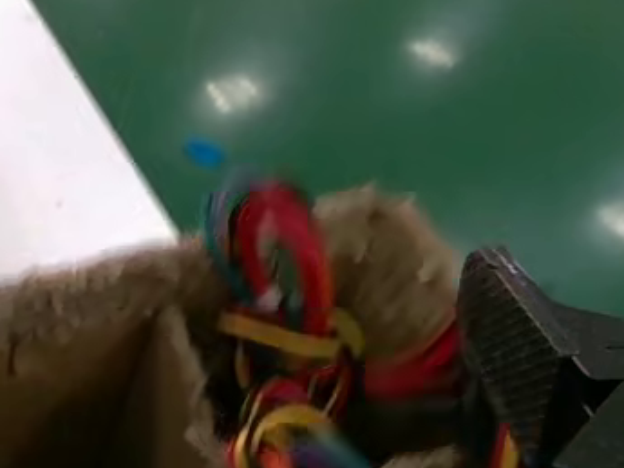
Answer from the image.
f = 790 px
* **range to the surface at (x=263, y=210):** 9.8 inches.
* **the surface at (x=64, y=114) distance from viewpoint:** 25.1 inches.
* **estimated 3D distance, the surface at (x=219, y=248) to the surface at (x=0, y=154):** 15.6 inches.
* **deeper object, the surface at (x=286, y=336) vs the surface at (x=152, y=432):** The surface at (x=152, y=432).
